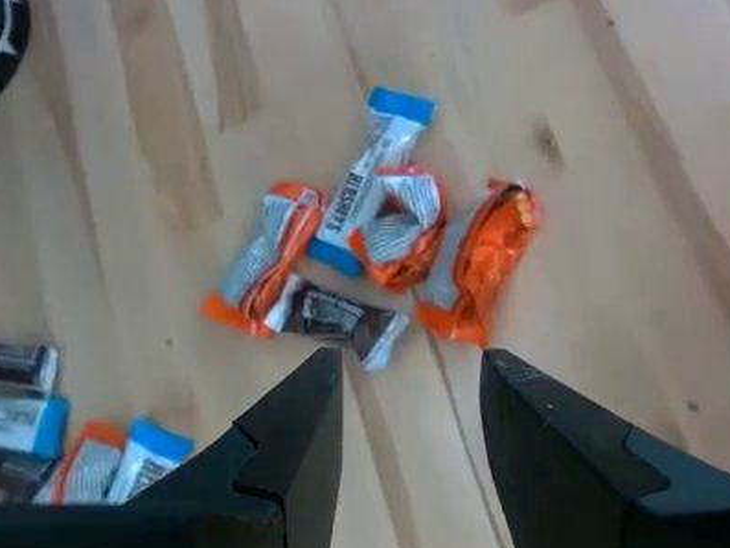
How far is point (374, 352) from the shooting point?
10.68 inches

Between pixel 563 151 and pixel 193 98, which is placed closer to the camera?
pixel 563 151

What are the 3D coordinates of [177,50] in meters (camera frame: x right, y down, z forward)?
(-0.114, -0.136, 0.365)

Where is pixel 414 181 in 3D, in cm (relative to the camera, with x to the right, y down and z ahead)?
(2.2, -4.2, 27.0)

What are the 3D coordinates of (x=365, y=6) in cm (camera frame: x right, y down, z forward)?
(0.0, -14.4, 32.3)

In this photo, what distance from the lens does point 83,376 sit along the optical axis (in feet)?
1.15

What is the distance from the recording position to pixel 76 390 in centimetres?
35.0

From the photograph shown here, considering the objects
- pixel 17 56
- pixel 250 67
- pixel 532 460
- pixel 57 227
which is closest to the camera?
pixel 532 460

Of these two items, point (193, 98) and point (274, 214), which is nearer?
point (274, 214)

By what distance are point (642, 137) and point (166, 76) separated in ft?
0.89

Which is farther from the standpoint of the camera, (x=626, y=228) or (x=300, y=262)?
(x=300, y=262)

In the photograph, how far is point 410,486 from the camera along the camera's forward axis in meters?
0.27

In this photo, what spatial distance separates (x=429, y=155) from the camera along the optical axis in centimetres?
29.6

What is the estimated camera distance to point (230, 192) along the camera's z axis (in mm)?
334

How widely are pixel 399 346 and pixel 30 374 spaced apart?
225mm

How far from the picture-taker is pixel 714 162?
0.25 meters

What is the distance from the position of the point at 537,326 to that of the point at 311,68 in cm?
18.3

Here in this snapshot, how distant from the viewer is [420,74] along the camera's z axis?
30.5 centimetres

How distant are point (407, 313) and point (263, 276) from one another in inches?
2.89

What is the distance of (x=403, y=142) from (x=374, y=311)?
8.2 centimetres

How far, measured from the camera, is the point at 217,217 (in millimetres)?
334

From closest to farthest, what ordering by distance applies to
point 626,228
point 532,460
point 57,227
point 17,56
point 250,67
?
point 532,460 → point 626,228 → point 250,67 → point 57,227 → point 17,56

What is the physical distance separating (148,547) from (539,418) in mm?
54
